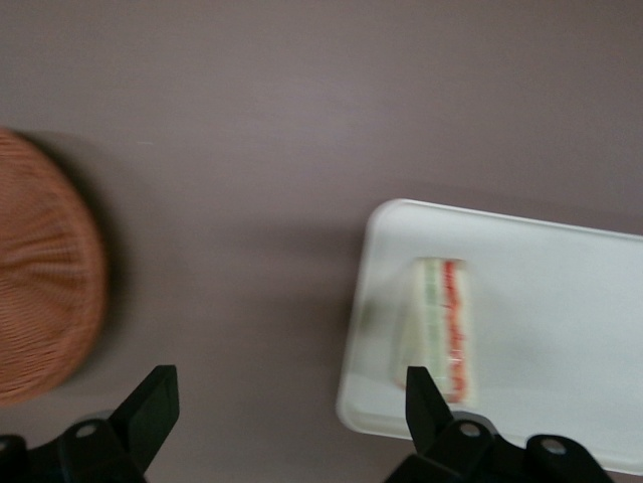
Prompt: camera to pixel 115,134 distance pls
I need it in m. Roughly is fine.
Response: 0.39 m.

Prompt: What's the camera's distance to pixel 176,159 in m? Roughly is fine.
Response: 0.40 m.

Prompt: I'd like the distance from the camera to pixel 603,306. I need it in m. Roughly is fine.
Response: 0.41 m.

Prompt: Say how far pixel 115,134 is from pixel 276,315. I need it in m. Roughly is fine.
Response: 0.25 m.

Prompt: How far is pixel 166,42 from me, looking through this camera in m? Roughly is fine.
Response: 0.38 m.

